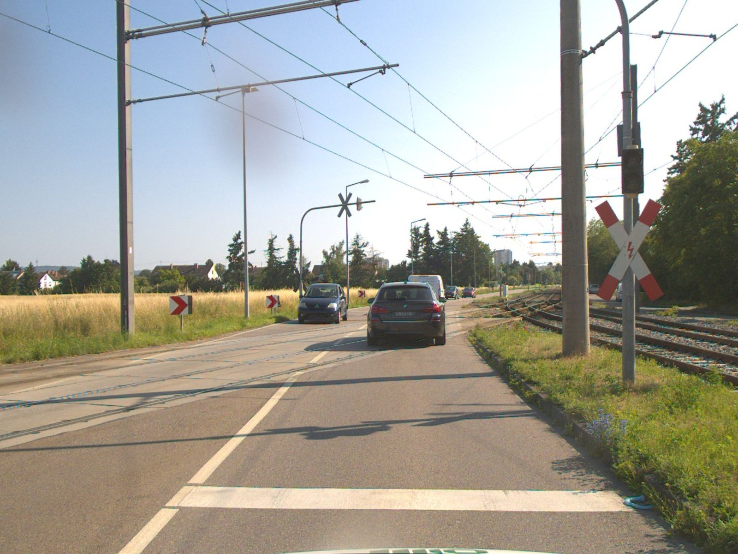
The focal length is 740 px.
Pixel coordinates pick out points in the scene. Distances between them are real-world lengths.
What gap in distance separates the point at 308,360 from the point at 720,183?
38.9 meters

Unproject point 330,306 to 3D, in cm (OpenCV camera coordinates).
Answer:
(-154, 110, 2938)

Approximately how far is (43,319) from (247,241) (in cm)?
1160

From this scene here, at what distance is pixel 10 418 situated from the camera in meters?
8.03

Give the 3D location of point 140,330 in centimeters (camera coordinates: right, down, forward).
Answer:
(-599, 134, 1972)

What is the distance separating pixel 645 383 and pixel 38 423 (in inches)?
272

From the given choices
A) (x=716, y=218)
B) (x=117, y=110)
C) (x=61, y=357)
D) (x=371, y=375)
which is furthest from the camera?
(x=716, y=218)

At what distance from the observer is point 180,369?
508 inches

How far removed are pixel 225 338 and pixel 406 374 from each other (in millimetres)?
10460

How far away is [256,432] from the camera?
7327mm

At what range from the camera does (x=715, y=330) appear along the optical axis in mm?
23963

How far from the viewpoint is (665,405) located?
7290mm

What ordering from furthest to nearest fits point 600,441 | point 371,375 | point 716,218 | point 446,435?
point 716,218, point 371,375, point 446,435, point 600,441

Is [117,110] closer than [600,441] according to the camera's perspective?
No

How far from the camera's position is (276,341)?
1948 centimetres

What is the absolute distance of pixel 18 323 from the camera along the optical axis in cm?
1673

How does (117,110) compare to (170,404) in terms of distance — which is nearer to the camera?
(170,404)

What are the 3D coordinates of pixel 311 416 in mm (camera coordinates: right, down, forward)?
(-635, 1472, 8293)

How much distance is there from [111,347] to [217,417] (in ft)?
32.9

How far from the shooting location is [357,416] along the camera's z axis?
8309 mm

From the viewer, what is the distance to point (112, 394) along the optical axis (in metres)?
9.88

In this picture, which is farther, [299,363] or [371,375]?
[299,363]

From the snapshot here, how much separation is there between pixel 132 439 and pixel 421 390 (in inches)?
172
